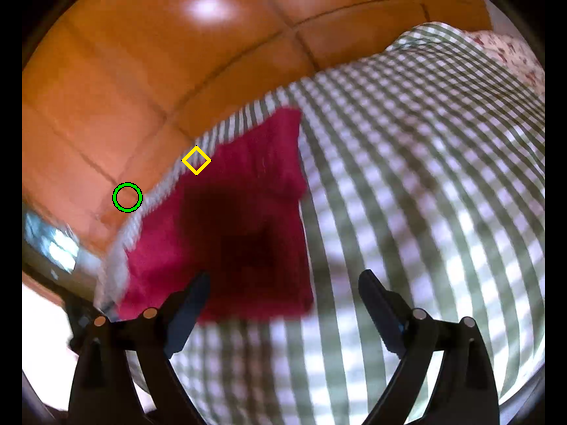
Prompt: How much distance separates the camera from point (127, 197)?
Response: roughly 26 inches

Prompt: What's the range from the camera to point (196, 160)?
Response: roughly 18 inches

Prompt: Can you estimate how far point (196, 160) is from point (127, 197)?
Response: roughly 20 inches

